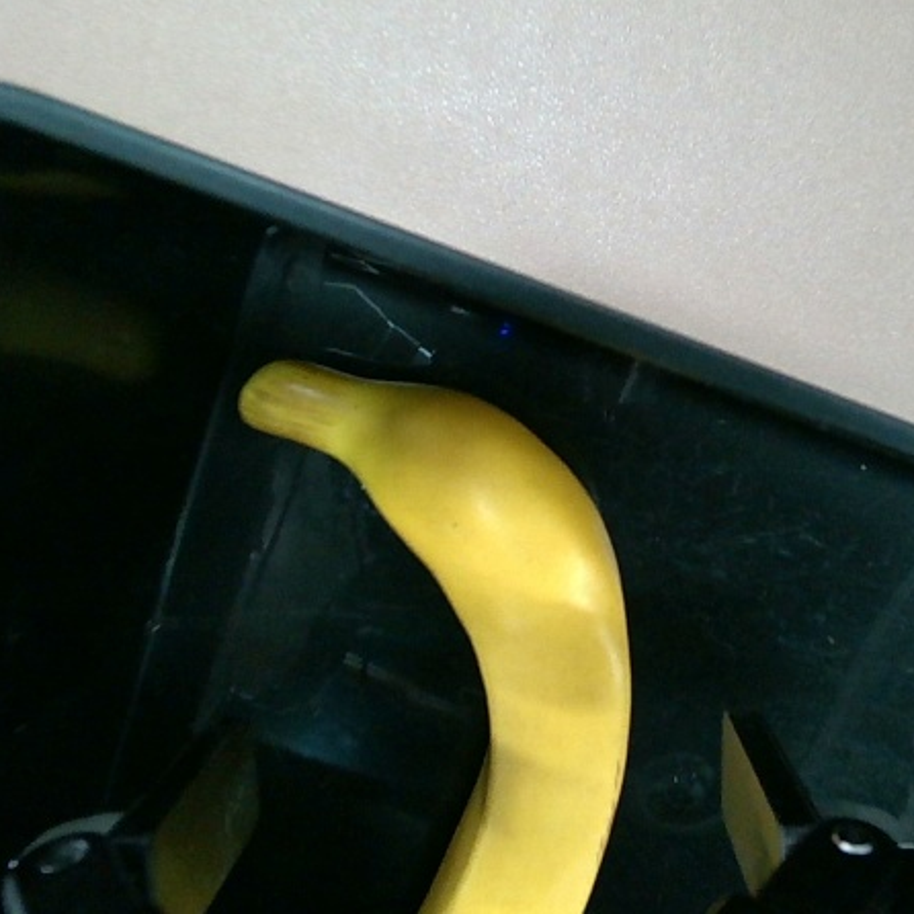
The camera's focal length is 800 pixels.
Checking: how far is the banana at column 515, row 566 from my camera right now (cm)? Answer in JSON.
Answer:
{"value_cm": 15.2}
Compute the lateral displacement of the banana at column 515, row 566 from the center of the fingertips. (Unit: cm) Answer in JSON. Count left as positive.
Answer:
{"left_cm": -0.5}
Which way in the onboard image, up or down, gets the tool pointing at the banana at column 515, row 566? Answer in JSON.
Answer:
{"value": "up"}
